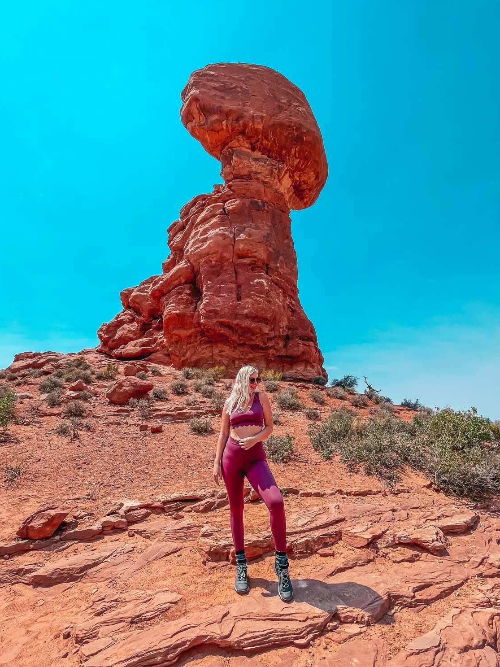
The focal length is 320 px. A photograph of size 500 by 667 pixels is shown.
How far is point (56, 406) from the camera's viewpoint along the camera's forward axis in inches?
385

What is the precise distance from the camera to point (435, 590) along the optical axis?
316cm

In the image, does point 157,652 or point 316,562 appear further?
point 316,562

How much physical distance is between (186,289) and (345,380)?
11.1m

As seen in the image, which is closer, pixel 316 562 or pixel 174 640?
pixel 174 640

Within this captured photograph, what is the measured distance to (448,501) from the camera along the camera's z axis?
4913 millimetres

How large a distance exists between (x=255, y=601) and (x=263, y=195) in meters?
21.3

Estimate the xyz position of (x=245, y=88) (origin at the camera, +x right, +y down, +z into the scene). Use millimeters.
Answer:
(-329, -16217, 20351)

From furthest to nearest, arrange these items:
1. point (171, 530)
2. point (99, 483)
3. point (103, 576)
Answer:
point (99, 483)
point (171, 530)
point (103, 576)

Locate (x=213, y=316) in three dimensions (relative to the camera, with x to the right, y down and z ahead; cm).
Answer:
(-206, -100, 1779)

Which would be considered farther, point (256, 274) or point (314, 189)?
point (314, 189)

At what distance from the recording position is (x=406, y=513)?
4465 millimetres

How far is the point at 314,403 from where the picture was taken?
1275cm

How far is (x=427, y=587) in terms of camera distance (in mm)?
3199

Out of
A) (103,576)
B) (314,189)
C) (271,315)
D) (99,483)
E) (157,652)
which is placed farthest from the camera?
(314,189)

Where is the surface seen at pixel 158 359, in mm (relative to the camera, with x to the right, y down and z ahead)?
(-5576, 1561, 19160)

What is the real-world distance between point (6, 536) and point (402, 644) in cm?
462

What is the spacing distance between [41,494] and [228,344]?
43.0ft

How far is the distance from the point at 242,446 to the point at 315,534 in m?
1.83

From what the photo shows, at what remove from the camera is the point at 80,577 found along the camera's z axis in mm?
3601

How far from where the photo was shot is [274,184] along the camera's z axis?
21.3 m

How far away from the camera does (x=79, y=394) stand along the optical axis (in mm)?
10277

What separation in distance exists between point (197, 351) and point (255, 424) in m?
15.2
